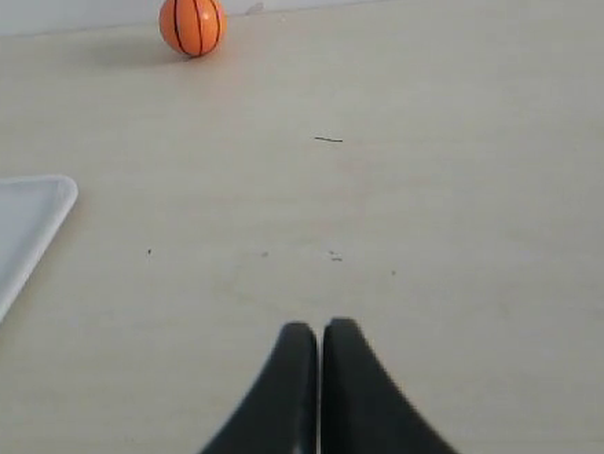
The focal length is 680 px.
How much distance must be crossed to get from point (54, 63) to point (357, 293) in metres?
0.459

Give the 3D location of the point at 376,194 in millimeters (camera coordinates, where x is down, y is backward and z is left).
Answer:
(-20, -420, -46)

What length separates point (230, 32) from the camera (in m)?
0.663

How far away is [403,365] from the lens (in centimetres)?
31.9

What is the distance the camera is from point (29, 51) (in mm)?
710

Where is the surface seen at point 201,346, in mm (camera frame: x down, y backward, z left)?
(60, -351, 51)

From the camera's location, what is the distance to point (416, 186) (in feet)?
1.375

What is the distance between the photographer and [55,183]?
48.8 centimetres

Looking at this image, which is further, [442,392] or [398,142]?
[398,142]

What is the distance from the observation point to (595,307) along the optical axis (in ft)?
1.065

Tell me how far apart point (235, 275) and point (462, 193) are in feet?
0.473

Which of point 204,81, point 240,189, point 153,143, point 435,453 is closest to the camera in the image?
point 435,453

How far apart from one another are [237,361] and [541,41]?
36.9 centimetres

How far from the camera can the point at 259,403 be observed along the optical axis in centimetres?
9.0

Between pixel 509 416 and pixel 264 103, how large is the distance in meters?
0.325

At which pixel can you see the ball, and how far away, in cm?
[193,22], 60.1 cm

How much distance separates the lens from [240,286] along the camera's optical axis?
0.379 meters

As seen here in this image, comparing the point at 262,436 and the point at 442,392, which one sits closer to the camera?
the point at 262,436
